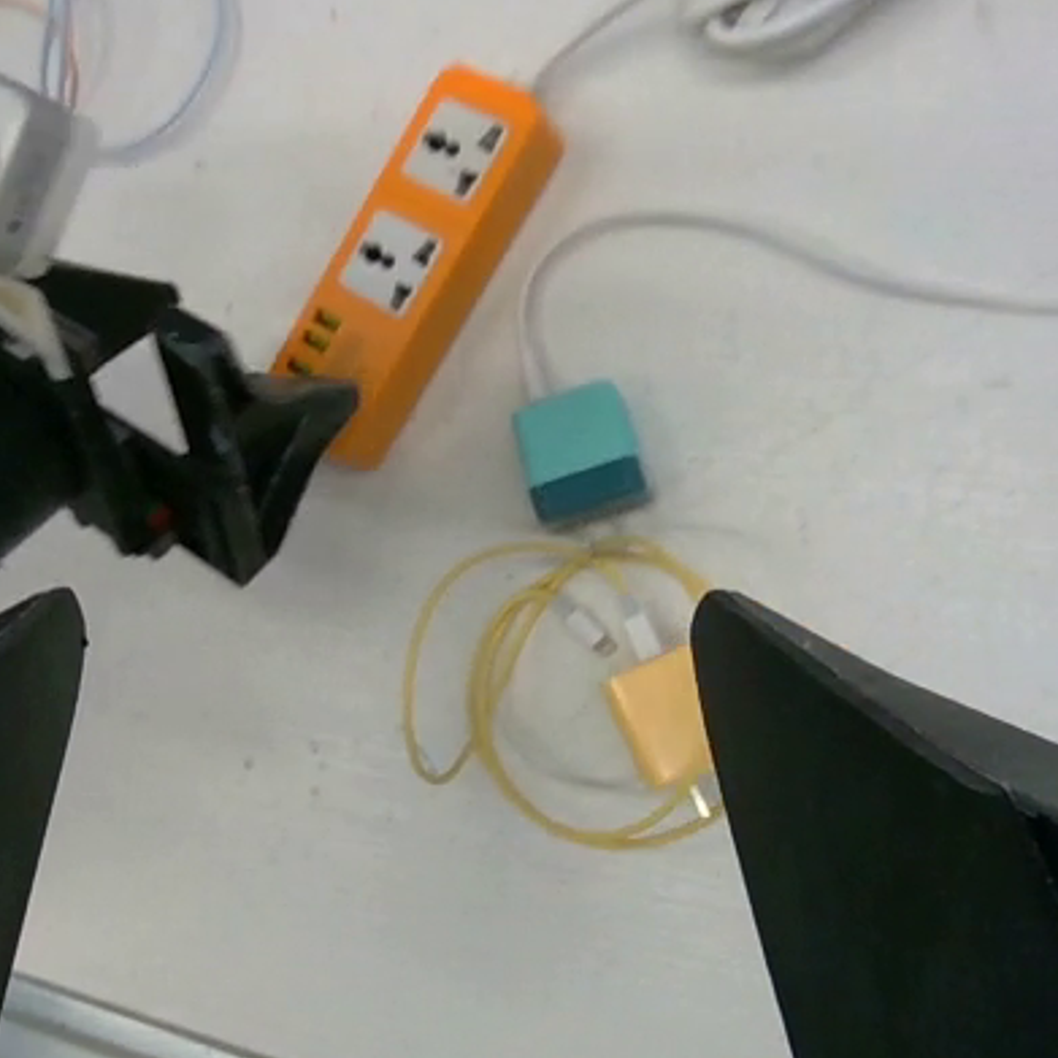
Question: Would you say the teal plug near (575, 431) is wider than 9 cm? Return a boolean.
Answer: False

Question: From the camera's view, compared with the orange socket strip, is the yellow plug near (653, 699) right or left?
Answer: right

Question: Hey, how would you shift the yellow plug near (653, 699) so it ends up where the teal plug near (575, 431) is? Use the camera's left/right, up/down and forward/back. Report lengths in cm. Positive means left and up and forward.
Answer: 2.4, 9.3, 1.8

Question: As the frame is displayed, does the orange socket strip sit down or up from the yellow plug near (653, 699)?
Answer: up

